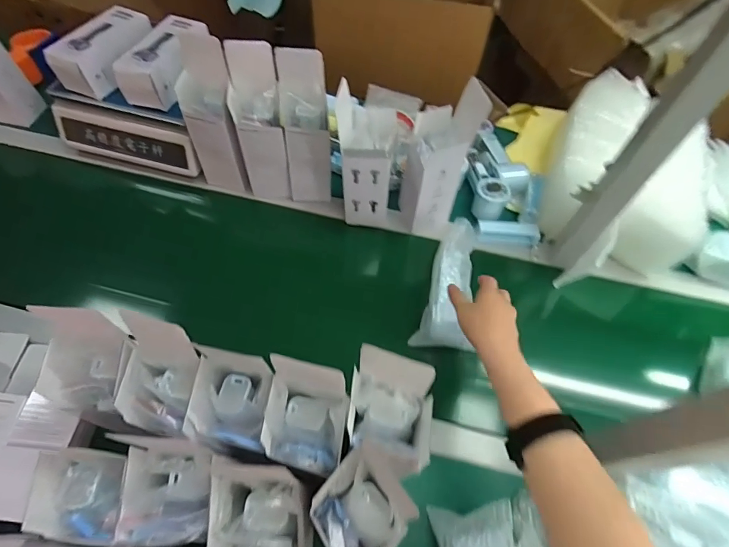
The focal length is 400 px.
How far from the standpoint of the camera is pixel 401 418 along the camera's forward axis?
1.354 ft

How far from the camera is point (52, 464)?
0.356 meters

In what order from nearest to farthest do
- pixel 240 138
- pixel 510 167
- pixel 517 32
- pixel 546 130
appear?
pixel 240 138, pixel 510 167, pixel 546 130, pixel 517 32

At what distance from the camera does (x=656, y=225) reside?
62.4cm

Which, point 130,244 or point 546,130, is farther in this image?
point 130,244

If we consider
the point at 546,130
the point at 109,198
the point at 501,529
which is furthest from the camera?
the point at 109,198

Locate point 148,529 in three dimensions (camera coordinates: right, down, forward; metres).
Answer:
(-0.188, 0.223, 0.352)

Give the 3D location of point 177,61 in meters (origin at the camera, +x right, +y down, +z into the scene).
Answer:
(-0.313, -0.355, 0.676)

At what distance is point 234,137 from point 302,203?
0.162 meters

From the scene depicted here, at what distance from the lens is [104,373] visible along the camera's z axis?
427 mm

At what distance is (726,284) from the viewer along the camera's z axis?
66.5 cm

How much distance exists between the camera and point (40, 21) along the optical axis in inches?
51.57

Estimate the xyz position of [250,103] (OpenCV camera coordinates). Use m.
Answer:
(-0.179, -0.266, 0.632)

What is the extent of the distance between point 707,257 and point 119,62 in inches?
39.36

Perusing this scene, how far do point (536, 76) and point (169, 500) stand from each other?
1848 mm

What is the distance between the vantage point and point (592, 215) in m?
0.582

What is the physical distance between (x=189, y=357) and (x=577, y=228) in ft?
1.854

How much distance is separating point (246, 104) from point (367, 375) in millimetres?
469

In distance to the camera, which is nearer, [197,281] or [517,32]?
[197,281]

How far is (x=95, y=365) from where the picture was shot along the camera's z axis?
1.397 feet

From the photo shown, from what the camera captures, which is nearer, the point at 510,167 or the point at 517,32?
the point at 510,167

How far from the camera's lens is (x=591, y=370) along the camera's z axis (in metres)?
0.880

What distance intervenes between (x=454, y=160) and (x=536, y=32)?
3.035ft
